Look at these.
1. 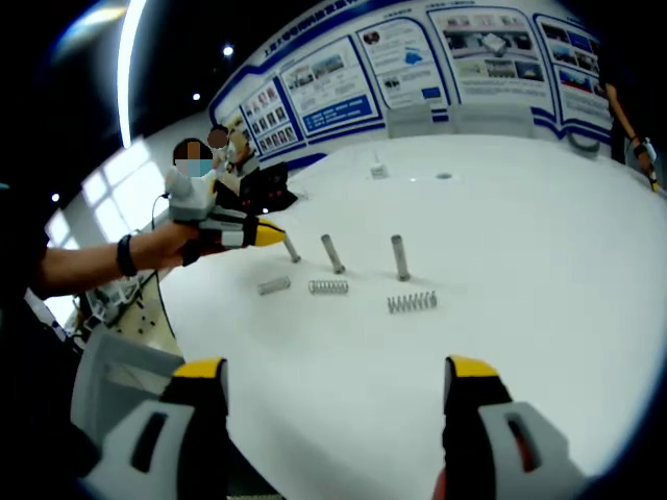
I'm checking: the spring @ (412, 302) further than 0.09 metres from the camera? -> Yes.
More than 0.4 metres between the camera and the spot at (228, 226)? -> No.
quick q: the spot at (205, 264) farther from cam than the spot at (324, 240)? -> Yes.
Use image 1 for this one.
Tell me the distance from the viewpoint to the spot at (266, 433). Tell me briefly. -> Estimated at 0.146 metres.
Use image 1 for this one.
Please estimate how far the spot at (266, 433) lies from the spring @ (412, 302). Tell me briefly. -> Around 0.194 metres.
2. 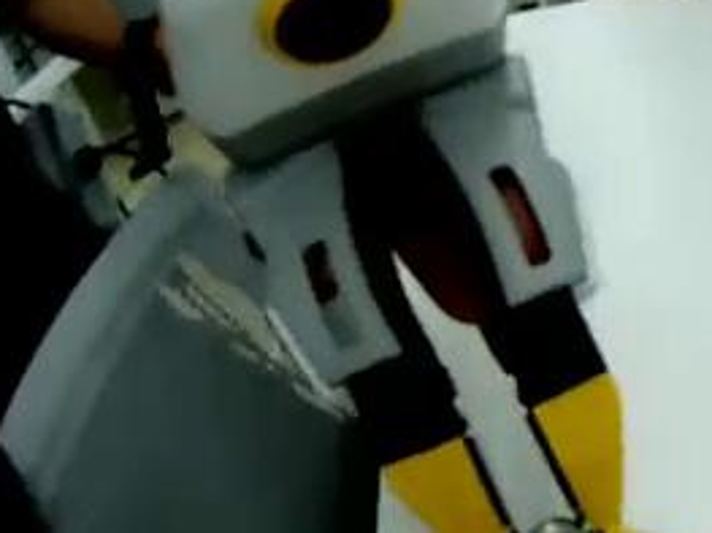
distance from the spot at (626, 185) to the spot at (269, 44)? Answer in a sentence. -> It comes to 0.321 metres.
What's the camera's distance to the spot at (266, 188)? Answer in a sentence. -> It's 0.142 metres away.
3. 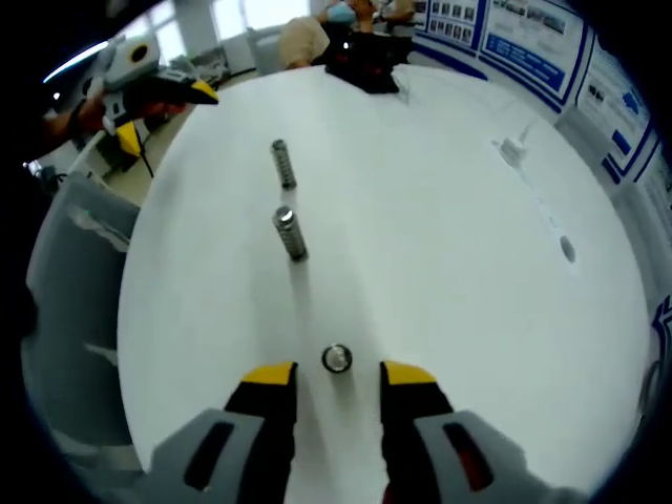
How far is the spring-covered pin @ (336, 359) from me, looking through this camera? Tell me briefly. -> Depth: 0.097 metres.
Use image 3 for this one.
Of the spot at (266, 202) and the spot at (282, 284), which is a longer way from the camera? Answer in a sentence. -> It's the spot at (266, 202).
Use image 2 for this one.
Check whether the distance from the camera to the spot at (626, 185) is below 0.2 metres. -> No.
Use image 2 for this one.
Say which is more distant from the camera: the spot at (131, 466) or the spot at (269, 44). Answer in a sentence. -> I think the spot at (131, 466).
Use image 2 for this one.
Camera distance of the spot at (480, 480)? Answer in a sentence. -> It's 0.120 metres away.
